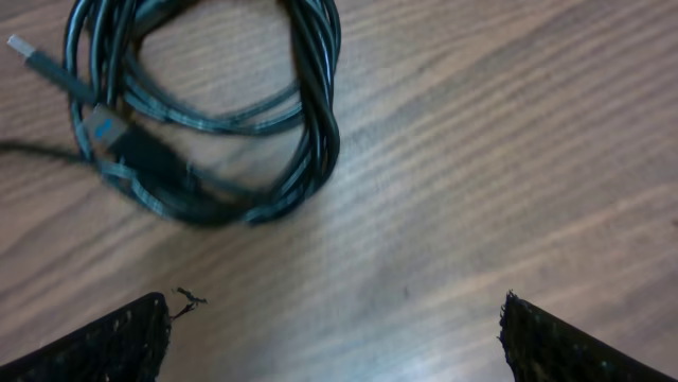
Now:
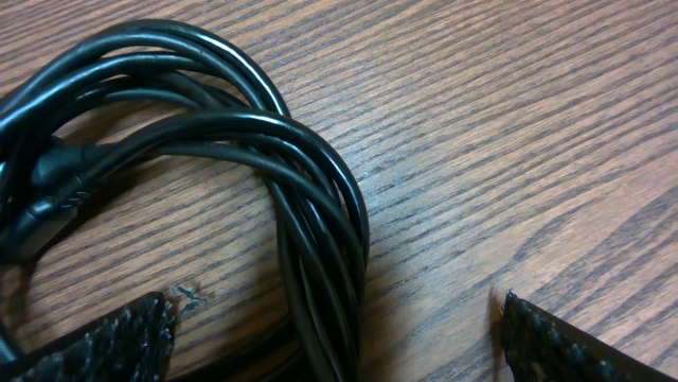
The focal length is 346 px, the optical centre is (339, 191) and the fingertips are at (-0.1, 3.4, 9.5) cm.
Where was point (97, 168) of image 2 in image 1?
out of view
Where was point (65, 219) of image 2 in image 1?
[165, 12]
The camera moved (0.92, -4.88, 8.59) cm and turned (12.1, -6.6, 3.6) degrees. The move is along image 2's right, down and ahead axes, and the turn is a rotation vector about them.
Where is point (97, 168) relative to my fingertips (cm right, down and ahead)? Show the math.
Same point in image 1: out of view, so can't triangulate
Depth ≈ 8.2 cm
Right of the camera = (x − centre x) × depth ÷ focal length = (97 − 339) × 8.2 ÷ 346 = -5.7 cm
Down from the camera = (y − centre y) × depth ÷ focal length = (168 − 191) × 8.2 ÷ 346 = -0.5 cm
Offset = (right, down, depth) − fingertips = (-5.7, -0.5, 8.2) − (-0.1, 3.4, 9.5) = (-5.6, -3.9, -1.3) cm
Between the fingers? no
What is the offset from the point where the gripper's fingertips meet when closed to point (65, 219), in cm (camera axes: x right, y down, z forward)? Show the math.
Same point in image 1: (165, 12)
Lens distortion: small
Corrected for the turn = (165, 12) rotated by (-12.1, 6.6, -3.6) degrees = (216, 111)
Shift in x = 216 − 65 = 151 px
Pixels from centre = 216 − 339 = -123 px
Depth = (focal length × move right − pixels from centre × move ahead) ÷ shift = (346 × 0.92 − (-123) × 8.59) ÷ 151 = (318.32 − (-1056.57)) ÷ 151 = 1374.89 ÷ 151 = 9.1 cm
Right of the camera ≈ -7.4 cm
Down from the camera ≈ 0.7 cm
Offset = (right, down, depth) − fingertips = (-7.4, 0.7, 9.1) − (-0.1, 3.4, 9.5) = (-7.3, -2.7, -0.4) cm
Between the fingers? no
